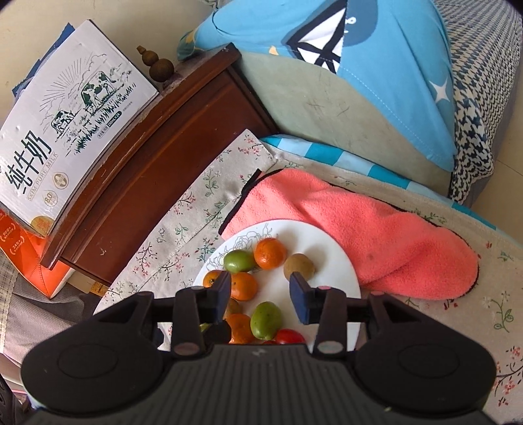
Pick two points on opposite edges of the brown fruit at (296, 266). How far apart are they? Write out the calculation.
Physical span ≈ 2.8 cm
Endpoints: (283, 267), (314, 266)
Apparent span = sqrt((314 - 283)^2 + (267 - 266)^2) = 31 px
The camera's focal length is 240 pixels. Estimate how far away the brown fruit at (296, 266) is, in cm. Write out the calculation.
Depth = focal length * physical span / apparent span = 240 * 2.8 / 31 = 21.7 cm
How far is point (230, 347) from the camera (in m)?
0.06
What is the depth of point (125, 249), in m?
0.39
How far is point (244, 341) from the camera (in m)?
0.20
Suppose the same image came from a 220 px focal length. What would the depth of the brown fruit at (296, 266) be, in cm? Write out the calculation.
Depth = focal length * physical span / apparent span = 220 * 2.8 / 31 = 19.9 cm
